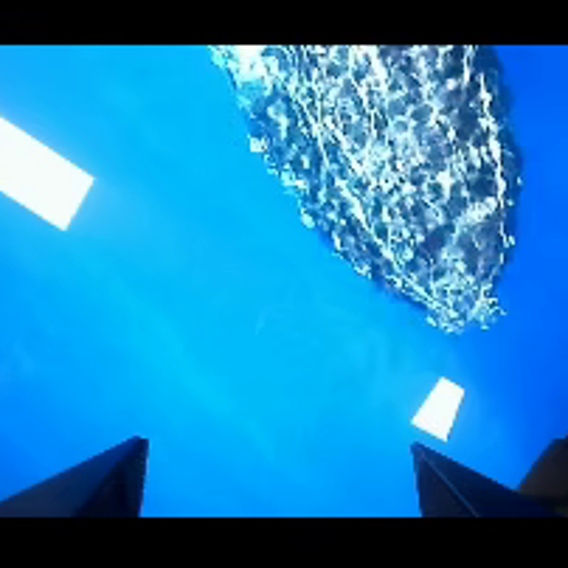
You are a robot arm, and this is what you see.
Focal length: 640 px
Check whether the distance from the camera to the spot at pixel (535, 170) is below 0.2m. no
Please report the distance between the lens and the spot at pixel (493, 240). 0.363m
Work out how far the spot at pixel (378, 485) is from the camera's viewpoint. 0.399m
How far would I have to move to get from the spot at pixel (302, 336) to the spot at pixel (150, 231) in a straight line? 0.104m
